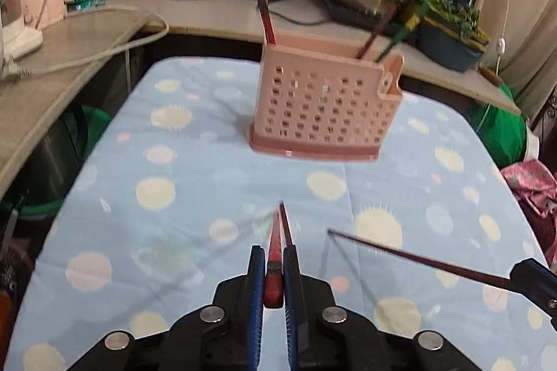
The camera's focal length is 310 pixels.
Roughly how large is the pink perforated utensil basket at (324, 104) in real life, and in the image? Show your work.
Actual span ≈ 16.1 cm
Edges: (319, 158), (337, 39)
Apparent span = sqrt((337 - 319)^2 + (158 - 39)^2) = 120 px
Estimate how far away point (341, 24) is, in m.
0.795
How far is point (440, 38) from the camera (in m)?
0.716
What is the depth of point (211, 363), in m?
0.066
